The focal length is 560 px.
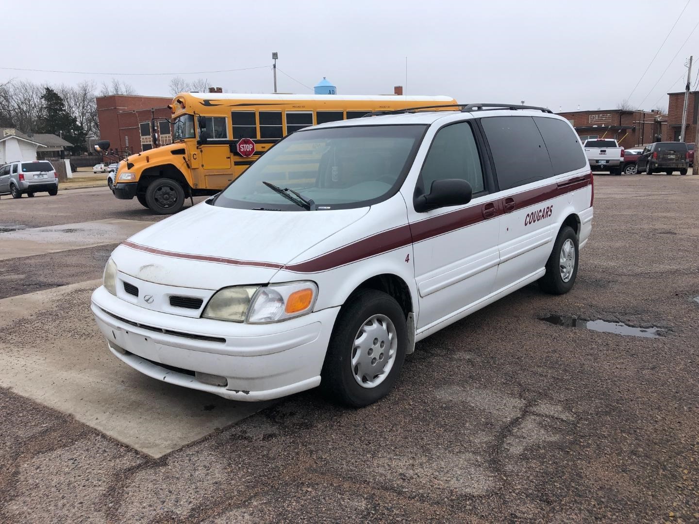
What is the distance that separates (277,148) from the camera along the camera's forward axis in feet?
16.0

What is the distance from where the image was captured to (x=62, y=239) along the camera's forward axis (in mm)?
10484

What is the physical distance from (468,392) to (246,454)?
1509 millimetres

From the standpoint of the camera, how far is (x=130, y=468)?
114 inches

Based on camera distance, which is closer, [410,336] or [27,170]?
[410,336]

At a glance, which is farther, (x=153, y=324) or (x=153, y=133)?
(x=153, y=133)

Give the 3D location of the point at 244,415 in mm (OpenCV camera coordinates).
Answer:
(-642, 939, 3443)

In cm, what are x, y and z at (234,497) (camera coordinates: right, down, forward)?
(-54, 111, 264)

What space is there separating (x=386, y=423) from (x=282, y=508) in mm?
924

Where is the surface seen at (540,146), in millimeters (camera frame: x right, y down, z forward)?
(1820, -1096, 5336)

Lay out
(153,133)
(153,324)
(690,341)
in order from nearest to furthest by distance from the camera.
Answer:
(153,324), (690,341), (153,133)

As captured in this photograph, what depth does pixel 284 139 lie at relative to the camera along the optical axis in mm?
4902

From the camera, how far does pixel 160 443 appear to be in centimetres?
312

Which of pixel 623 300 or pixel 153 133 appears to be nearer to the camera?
pixel 623 300

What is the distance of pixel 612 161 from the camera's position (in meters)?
27.0

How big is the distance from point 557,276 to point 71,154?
8459cm

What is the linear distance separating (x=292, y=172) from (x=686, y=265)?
5483 mm

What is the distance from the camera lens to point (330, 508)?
255 cm

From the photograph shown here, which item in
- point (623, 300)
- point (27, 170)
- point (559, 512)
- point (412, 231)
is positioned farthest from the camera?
point (27, 170)

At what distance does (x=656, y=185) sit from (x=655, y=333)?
1802 centimetres

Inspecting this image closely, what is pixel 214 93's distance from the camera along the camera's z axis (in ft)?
45.5

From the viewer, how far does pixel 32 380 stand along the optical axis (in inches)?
157

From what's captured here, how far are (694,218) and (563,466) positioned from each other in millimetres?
10474
